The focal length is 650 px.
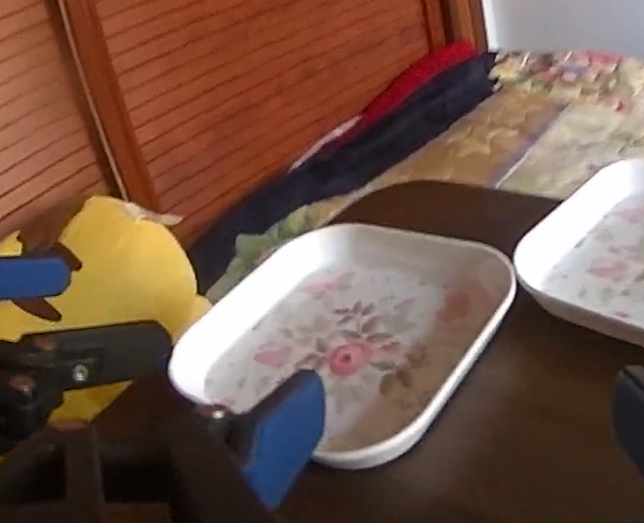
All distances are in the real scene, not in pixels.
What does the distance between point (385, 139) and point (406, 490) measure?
856 mm

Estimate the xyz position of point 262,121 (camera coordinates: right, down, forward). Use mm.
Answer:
(-96, -215, 1007)

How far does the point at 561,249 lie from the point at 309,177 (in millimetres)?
679

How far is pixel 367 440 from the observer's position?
10.80 inches

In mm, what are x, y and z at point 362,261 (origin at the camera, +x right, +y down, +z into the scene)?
(24, 0, 384)

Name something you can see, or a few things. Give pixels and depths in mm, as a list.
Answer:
- yellow plush toy (131,257): 686 mm

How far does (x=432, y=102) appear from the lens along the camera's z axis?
1135 mm

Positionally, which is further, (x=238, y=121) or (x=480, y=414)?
(x=238, y=121)

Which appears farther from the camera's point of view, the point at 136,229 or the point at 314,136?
the point at 314,136

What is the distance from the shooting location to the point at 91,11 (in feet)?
2.485

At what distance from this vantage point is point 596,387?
26.2cm

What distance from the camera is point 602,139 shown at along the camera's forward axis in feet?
3.300

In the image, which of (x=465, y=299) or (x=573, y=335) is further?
(x=465, y=299)

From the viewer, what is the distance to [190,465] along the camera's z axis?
3.39 inches

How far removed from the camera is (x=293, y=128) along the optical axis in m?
1.054

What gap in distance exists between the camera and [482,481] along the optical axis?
24.2 cm

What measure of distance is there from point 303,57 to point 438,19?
360mm

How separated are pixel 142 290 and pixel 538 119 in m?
0.734
